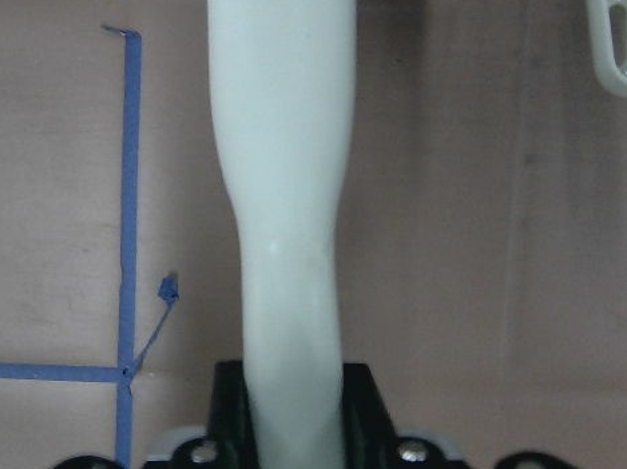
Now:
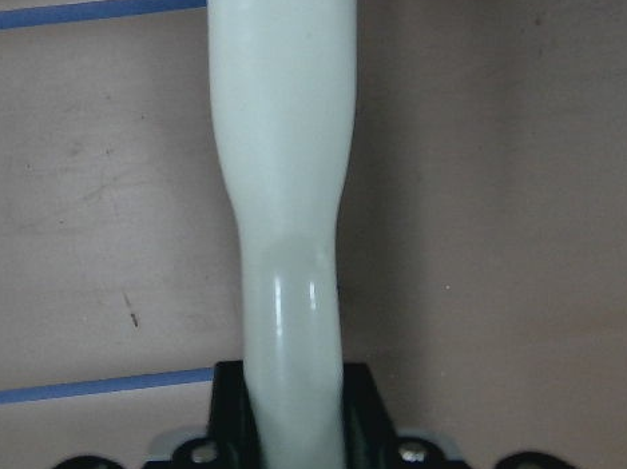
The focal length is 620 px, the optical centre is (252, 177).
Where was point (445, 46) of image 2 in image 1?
hidden
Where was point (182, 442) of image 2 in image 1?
on the gripper
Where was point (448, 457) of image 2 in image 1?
on the gripper
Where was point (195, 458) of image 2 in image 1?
on the gripper
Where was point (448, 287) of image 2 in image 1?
hidden
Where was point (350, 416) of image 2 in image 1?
on the gripper
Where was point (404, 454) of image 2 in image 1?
on the gripper
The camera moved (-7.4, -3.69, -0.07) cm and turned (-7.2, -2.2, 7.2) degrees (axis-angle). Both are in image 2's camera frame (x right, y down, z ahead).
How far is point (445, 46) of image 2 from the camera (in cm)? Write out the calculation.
Same point in image 1: hidden, so can't triangulate
Depth by eye ~ 36.6 cm
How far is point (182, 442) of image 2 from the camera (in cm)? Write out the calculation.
Same point in image 1: it moves with the camera, so can't triangulate
Depth by eye ~ 11.7 cm
